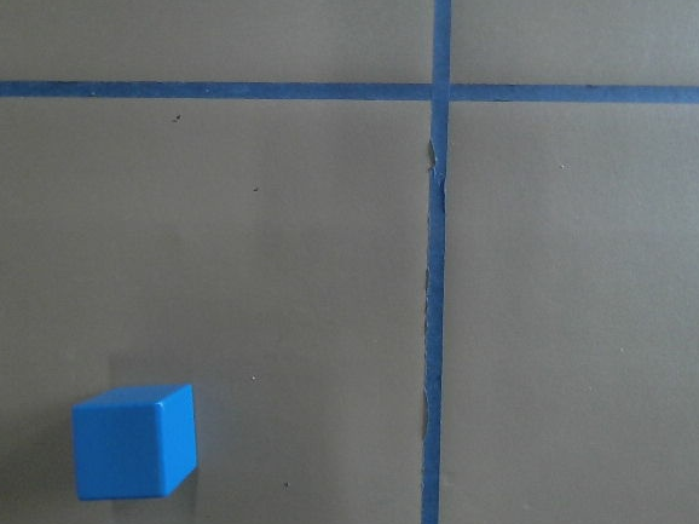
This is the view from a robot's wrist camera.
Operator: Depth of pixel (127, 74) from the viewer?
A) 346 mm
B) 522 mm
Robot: A
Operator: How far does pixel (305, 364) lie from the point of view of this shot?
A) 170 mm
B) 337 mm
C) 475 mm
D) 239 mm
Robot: B
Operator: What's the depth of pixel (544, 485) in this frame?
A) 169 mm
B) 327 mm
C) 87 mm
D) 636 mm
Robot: B
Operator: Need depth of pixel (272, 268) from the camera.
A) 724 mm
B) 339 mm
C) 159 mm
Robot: B
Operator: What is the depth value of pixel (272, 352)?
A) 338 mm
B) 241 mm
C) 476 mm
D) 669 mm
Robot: A
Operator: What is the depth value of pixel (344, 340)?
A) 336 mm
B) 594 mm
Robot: A
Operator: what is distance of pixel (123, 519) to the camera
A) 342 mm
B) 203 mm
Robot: A
